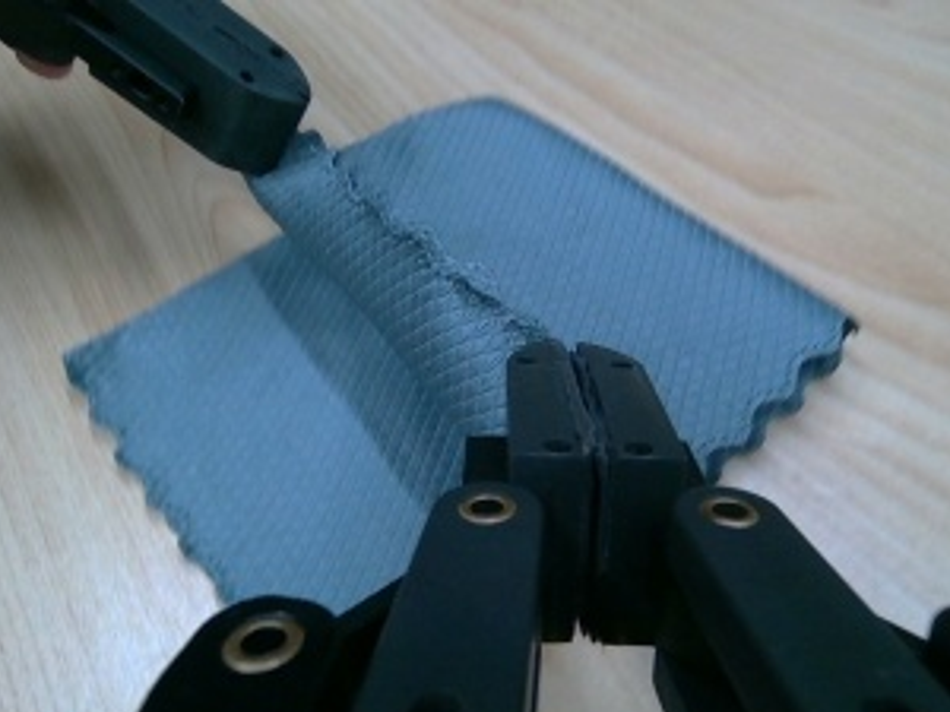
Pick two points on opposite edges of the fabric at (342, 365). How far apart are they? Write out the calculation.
Actual span ≈ 14.6 cm
Edge pixels: (118, 449), (711, 228)
Span in the image = √((711 - 118)² + (449 - 228)²) = 633 px
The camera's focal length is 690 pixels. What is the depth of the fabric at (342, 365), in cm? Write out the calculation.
Distance = focal length · actual span / span in the image = 690 · 14.6 / 633 = 15.9 cm
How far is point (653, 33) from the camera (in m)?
0.234
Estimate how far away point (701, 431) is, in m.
0.129
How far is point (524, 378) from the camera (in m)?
0.093
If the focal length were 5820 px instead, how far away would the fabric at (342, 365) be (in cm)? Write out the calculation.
Distance = focal length · actual span / span in the image = 5820 · 14.6 / 633 = 134.2 cm
